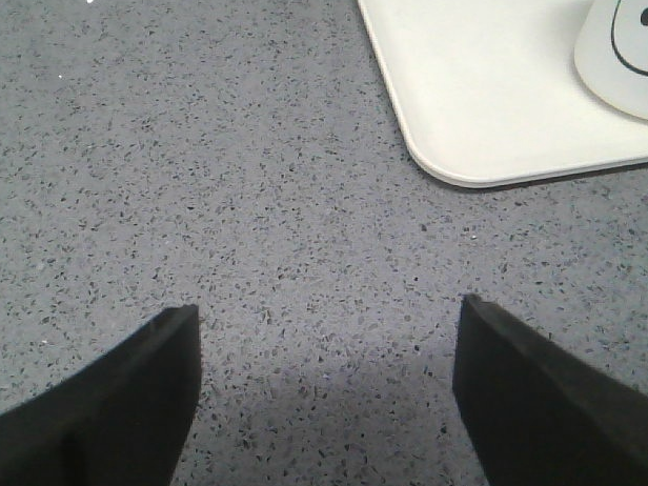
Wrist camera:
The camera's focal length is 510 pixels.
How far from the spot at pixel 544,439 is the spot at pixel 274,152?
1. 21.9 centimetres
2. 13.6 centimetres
1

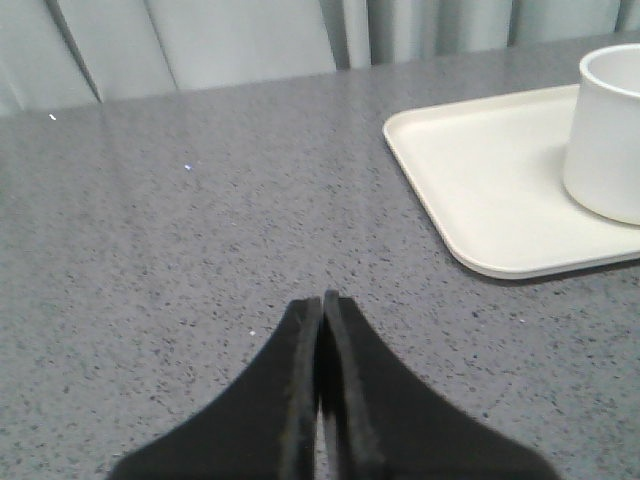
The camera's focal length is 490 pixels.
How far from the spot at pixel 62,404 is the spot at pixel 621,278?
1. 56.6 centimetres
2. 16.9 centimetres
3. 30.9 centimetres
3

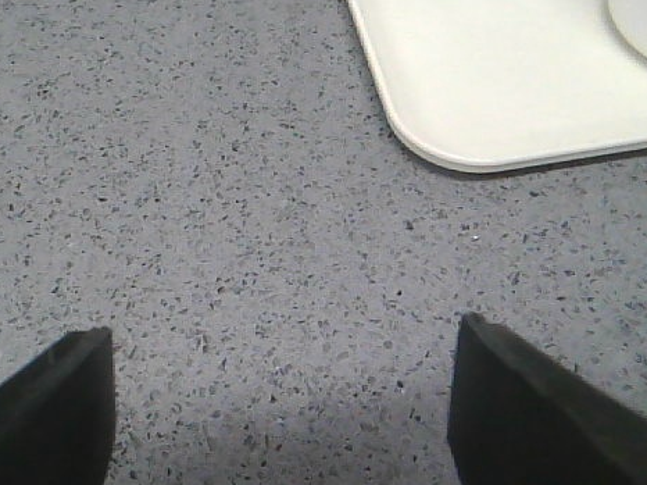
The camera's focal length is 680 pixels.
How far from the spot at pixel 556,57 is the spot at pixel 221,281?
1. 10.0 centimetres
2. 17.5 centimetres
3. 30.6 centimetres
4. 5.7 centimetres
2

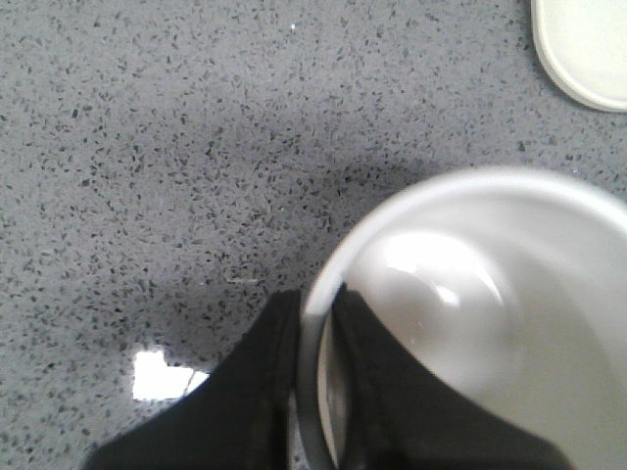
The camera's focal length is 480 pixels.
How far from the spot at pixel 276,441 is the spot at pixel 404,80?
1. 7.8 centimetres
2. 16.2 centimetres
2

